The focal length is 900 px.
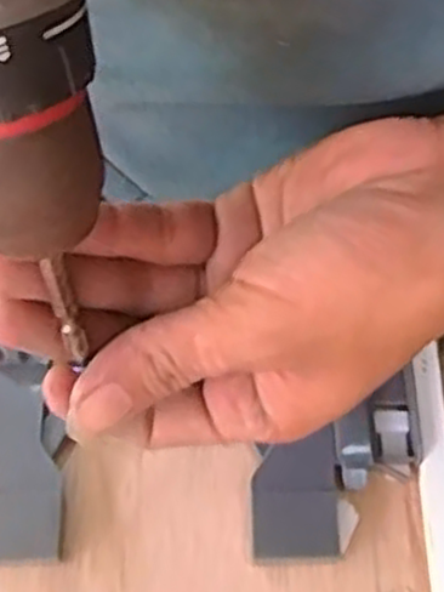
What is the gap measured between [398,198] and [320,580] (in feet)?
0.448

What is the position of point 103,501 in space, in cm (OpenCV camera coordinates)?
(-3.9, 6.7, 31.1)

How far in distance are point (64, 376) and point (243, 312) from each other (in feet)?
0.182

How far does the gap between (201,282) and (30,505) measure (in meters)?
0.095

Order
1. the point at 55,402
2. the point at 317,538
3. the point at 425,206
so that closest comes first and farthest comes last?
the point at 425,206 → the point at 55,402 → the point at 317,538

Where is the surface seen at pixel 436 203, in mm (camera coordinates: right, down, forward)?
(56, -24, 233)

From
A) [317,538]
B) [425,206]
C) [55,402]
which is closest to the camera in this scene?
[425,206]

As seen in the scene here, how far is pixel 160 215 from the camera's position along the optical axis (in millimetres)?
259

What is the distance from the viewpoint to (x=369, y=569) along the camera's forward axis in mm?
304

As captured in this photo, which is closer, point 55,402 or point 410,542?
point 55,402

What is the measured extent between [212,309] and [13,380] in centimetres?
10.8

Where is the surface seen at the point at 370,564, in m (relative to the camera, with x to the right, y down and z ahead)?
(0.048, 0.086, 0.304)

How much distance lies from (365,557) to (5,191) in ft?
0.575

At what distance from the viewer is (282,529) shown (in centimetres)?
29.8

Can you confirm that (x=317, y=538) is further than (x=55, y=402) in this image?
Yes

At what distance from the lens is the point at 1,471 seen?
307 mm

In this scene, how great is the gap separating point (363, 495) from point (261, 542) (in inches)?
1.58

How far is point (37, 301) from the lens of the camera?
24.3 centimetres

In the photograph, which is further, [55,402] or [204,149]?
[204,149]

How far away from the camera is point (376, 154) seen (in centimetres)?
25.0

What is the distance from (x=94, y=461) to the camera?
12.45 inches

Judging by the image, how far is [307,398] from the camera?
10.08 inches

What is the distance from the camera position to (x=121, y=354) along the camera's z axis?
0.823ft
